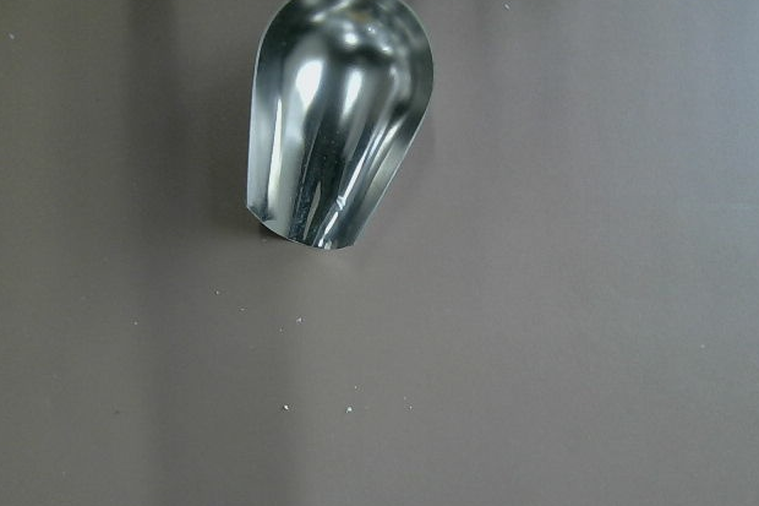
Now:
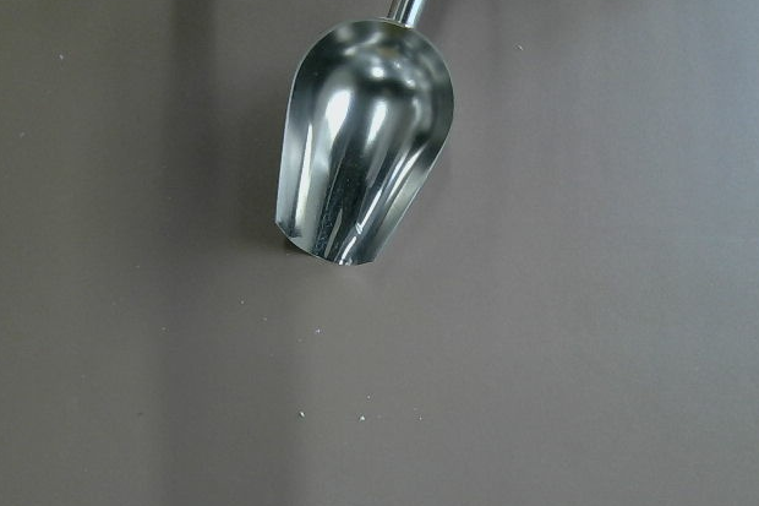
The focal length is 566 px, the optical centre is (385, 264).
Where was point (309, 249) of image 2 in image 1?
[284, 233]
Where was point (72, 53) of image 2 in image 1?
[24, 31]
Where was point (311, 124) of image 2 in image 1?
[280, 98]
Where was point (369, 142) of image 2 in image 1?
[344, 116]
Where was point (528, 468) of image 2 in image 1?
[526, 456]
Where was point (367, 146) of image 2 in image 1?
[343, 120]
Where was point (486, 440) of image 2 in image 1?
[481, 428]
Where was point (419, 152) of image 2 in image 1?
[398, 124]
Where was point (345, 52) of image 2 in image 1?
[314, 18]
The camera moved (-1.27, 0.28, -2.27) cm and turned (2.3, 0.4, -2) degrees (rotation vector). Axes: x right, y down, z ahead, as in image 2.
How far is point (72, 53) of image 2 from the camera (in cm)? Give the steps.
Match in image 1: (24, 31)
Lens distortion: small
Corrected for the turn = (24, 31) rotated by (-2.3, -0.4, 2) degrees = (32, 44)
Parallax in x = 32 - 72 = -40 px
Pixels from centre = 32 - 385 = -353 px
Depth = (focal length * move right - pixels from centre * move ahead) / parallax = (566 * (-1.27) - (-353) * (-2.27)) / (-40) = (-718.82 - 801.31) / (-40) = -1520.13 / (-40) = 38.0 cm
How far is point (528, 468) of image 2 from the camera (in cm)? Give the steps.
Match in image 1: (526, 456)
Lens distortion: small
Corrected for the turn = (526, 456) rotated by (-2.3, -0.4, 2) degrees = (517, 486)
Parallax in y = 486 - 468 = 18 px
Pixels from centre = 486 - 264 = 222 px
Depth = (focal length * move down - pixels from centre * move ahead) / parallax = (566 * 0.28 - 222 * (-2.27)) / 18 = (158.48 - (-503.94)) / 18 = 662.42 / 18 = 36.8 cm
